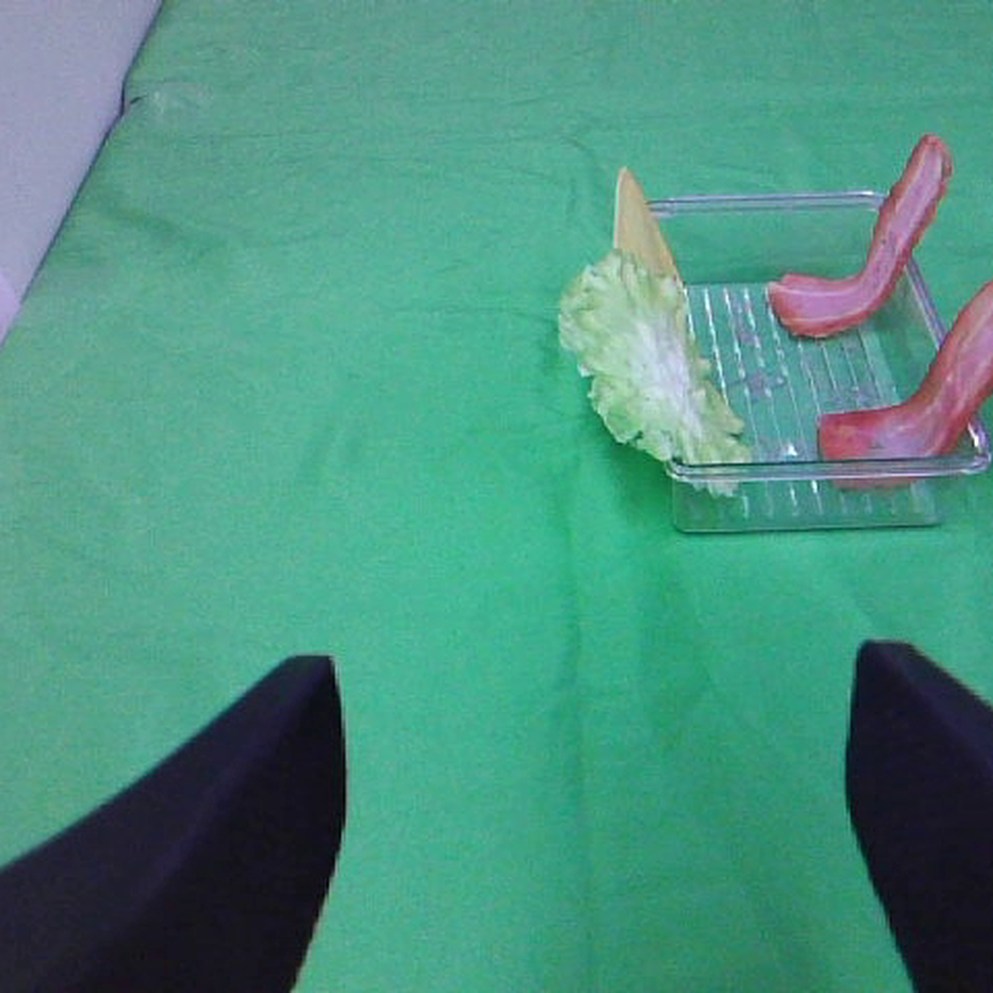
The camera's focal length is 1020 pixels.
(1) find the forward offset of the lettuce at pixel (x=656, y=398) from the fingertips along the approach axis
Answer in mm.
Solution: 305 millimetres
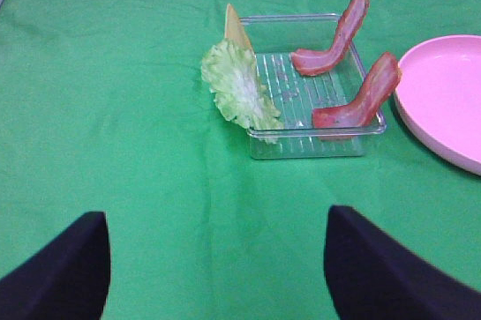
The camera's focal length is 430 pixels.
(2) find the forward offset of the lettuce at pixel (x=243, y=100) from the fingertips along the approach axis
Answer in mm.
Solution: 308 millimetres
